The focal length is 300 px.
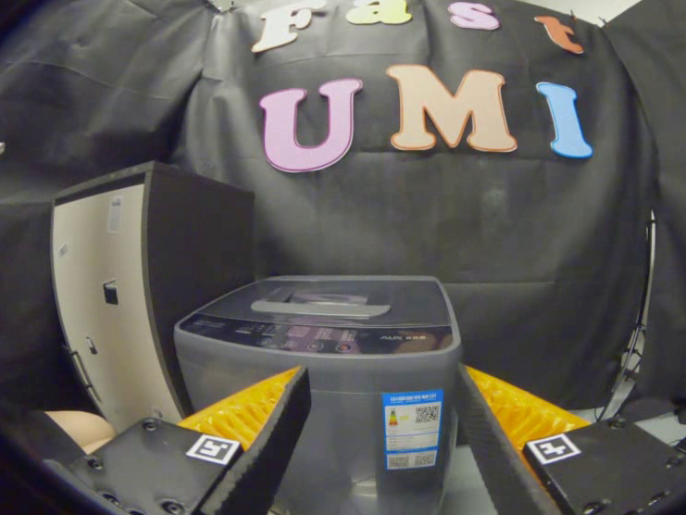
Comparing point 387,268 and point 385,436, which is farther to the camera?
point 387,268

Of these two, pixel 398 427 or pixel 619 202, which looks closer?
pixel 398 427

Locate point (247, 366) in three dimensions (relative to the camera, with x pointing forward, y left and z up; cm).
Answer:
(30.2, 10.8, -13.4)

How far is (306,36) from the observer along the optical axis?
72.6 centimetres

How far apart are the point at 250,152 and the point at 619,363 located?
1449mm

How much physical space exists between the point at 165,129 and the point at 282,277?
0.654 metres

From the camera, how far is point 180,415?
36.8 cm

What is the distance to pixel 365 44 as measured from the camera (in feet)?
2.249

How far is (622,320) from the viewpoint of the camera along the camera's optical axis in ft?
2.132

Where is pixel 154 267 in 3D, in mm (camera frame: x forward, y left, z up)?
(355, 259, -15)

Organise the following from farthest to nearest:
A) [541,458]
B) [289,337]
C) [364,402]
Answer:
[289,337]
[364,402]
[541,458]

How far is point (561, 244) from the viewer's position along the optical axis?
0.658m

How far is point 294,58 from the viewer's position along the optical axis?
2.425ft

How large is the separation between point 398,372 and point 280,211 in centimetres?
61.8

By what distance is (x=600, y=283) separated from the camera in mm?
651

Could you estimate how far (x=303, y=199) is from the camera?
30.31 inches

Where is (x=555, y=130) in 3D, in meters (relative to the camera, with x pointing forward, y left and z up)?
(0.630, -0.584, 0.423)

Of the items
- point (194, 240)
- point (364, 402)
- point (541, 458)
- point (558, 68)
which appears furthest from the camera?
point (558, 68)

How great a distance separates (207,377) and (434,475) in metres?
0.327

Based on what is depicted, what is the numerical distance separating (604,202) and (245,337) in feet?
3.146

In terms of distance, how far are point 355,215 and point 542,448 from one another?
0.710 m

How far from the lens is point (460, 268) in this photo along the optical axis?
706 mm
